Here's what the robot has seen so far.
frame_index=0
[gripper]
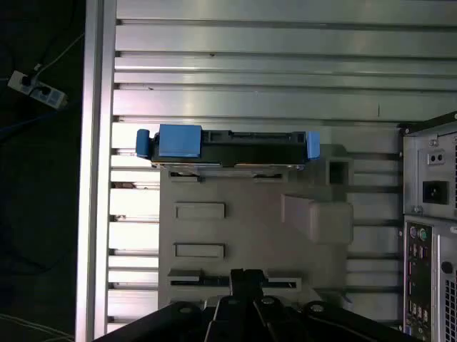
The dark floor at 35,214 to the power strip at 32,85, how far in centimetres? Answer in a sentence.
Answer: The segment joining the dark floor at 35,214 and the power strip at 32,85 has a length of 52.0 cm.
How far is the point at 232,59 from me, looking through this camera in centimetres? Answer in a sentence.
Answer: From the lens, the point at 232,59 is about 34.2 cm away.
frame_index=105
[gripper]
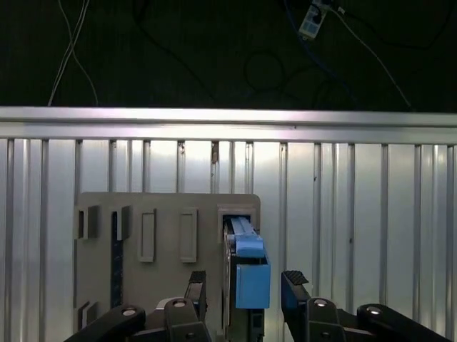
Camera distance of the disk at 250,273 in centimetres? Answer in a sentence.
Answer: The camera is separated from the disk at 250,273 by 16.9 cm.
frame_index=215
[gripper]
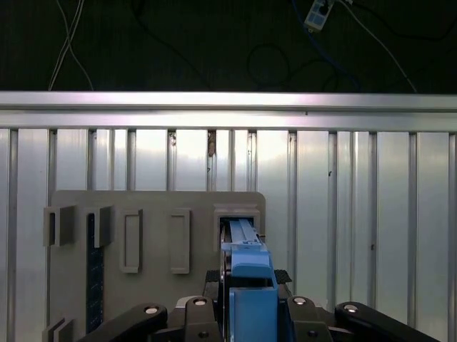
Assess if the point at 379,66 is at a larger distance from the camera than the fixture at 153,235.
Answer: yes
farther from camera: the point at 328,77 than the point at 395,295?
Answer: yes
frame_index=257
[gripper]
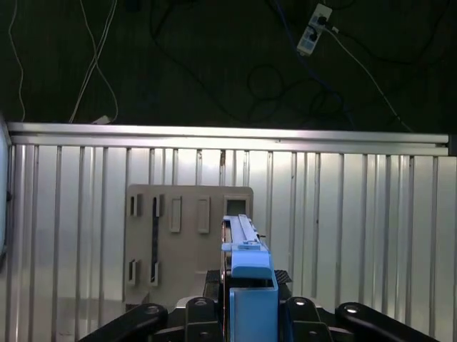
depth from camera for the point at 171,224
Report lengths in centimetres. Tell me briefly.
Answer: The camera depth at the point at 171,224 is 45.7 cm.
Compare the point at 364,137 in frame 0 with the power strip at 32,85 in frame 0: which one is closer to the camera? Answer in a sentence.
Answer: The nearer to the camera, of the point at 364,137 in frame 0 and the power strip at 32,85 in frame 0, is the point at 364,137 in frame 0.
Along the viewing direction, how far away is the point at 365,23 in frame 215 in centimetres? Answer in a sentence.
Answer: The point at 365,23 in frame 215 is at a depth of 110.1 cm.
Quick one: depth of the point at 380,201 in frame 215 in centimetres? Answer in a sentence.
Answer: The estimated depth of the point at 380,201 in frame 215 from the camera is 27.7 cm.
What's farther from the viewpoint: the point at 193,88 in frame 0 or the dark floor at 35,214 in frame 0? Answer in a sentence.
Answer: Of the pair the point at 193,88 in frame 0 and the dark floor at 35,214 in frame 0, the one farther out is the dark floor at 35,214 in frame 0.
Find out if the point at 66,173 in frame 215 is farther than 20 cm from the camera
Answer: yes
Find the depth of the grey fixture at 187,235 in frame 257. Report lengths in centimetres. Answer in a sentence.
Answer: The estimated depth of the grey fixture at 187,235 in frame 257 from the camera is 46.5 cm.
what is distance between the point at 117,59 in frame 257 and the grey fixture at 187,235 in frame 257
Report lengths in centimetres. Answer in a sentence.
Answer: The straight-line distance between the point at 117,59 in frame 257 and the grey fixture at 187,235 in frame 257 is 114.5 cm.
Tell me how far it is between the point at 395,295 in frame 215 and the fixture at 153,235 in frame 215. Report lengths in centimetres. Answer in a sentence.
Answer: A straight line from the point at 395,295 in frame 215 to the fixture at 153,235 in frame 215 would be 24.3 cm long.
